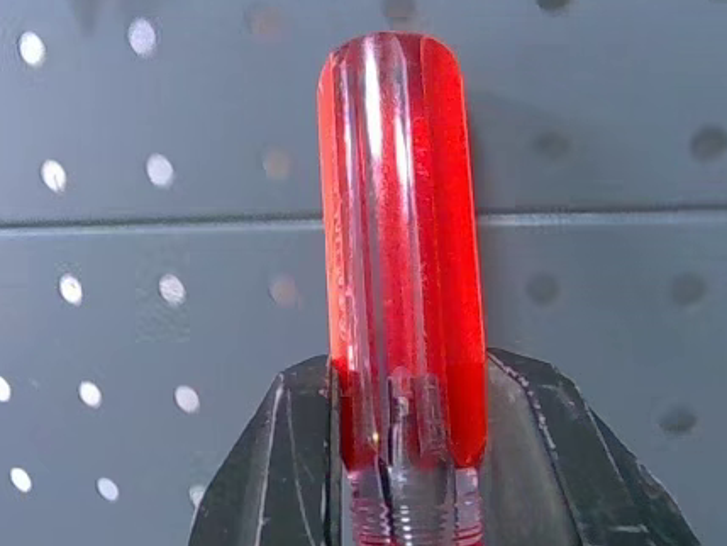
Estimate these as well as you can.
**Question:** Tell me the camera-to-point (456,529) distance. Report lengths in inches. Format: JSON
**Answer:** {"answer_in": 3.6}

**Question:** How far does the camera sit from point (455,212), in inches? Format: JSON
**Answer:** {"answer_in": 3.8}

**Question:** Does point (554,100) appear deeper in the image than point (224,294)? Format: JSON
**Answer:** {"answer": false}

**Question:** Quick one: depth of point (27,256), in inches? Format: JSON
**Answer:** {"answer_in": 5.7}

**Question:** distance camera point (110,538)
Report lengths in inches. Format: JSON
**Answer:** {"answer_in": 6.2}

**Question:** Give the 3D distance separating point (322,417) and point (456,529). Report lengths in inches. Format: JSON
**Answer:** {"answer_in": 1.1}

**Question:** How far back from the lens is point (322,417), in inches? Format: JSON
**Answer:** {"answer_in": 3.2}

